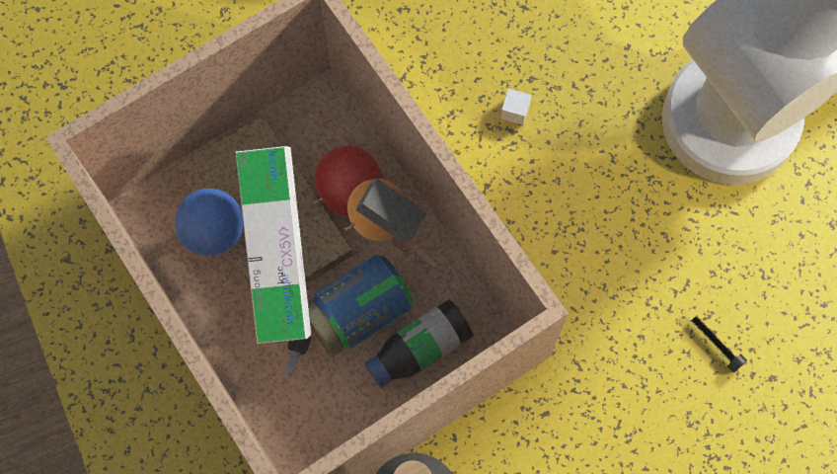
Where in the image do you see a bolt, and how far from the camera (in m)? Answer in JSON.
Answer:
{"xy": [720, 345], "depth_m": 1.276}

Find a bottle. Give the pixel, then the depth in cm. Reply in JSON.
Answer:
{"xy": [419, 344], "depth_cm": 124.4}

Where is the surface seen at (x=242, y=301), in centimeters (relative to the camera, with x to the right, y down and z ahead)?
(-17.8, 6.5, 130.3)

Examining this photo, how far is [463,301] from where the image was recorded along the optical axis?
4.271 ft

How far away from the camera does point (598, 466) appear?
49.34 inches

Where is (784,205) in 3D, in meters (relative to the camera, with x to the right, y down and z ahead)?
(0.378, -0.032, 1.335)

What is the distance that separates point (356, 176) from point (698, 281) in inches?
14.27

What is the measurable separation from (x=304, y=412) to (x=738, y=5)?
0.564 meters

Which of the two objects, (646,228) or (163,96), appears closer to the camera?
(163,96)

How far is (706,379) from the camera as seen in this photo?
127.9cm

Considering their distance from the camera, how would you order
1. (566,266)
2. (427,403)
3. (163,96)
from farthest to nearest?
1. (566,266)
2. (163,96)
3. (427,403)

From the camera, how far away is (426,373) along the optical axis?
1.279m

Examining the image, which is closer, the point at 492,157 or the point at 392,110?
the point at 392,110

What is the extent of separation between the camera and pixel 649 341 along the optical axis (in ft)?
4.236

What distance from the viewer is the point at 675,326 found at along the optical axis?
129.6cm

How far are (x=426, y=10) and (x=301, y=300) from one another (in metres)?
0.388

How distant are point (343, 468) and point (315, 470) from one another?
3.8 cm

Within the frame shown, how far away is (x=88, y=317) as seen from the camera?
51.26 inches

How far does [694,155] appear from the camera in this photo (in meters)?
1.316
